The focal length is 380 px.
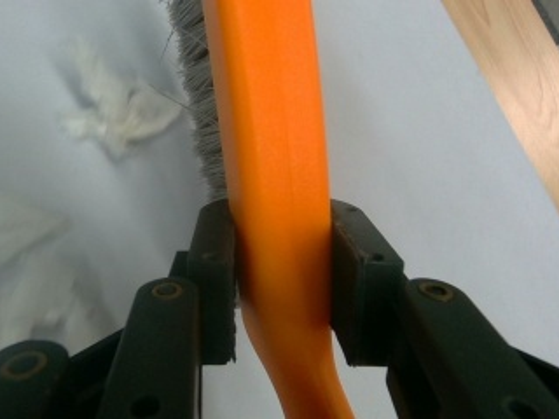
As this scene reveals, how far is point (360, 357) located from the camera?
0.264ft

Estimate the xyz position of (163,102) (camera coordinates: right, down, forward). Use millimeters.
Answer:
(-52, -48, 166)

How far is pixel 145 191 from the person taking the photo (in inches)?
6.31

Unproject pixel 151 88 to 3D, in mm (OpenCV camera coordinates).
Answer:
(-58, -55, 166)

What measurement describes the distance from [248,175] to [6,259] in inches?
4.53

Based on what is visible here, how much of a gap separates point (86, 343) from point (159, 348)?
0.112 metres

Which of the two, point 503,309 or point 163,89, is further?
point 503,309

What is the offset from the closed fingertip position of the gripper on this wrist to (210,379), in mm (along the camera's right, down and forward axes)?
(-28, 66, 47)

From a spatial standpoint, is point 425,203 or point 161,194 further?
point 425,203

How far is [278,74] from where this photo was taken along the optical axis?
0.263 feet

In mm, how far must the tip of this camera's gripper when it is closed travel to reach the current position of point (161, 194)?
71

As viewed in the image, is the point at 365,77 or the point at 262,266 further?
the point at 365,77

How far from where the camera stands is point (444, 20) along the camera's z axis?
230mm

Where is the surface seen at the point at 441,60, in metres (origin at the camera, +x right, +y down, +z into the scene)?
(0.091, -0.085, 0.225)

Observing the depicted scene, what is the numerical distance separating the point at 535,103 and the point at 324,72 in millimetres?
169

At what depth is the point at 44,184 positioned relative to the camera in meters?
0.147

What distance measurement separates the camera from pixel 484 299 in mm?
214

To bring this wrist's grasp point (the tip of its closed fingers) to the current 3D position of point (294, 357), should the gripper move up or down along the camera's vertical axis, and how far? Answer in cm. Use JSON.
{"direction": "down", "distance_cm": 2.9}

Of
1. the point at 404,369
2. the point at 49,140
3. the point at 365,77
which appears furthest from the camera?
the point at 365,77

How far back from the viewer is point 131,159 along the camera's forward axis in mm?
159

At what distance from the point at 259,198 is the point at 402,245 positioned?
5.37 inches

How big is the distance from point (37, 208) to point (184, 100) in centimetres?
7.7

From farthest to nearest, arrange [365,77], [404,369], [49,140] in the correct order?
[365,77], [49,140], [404,369]

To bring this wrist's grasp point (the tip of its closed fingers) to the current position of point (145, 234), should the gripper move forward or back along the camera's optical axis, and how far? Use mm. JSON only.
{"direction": "forward", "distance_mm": 45}

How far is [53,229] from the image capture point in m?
0.145

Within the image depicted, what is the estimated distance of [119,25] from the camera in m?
0.165

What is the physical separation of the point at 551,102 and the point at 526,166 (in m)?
0.078
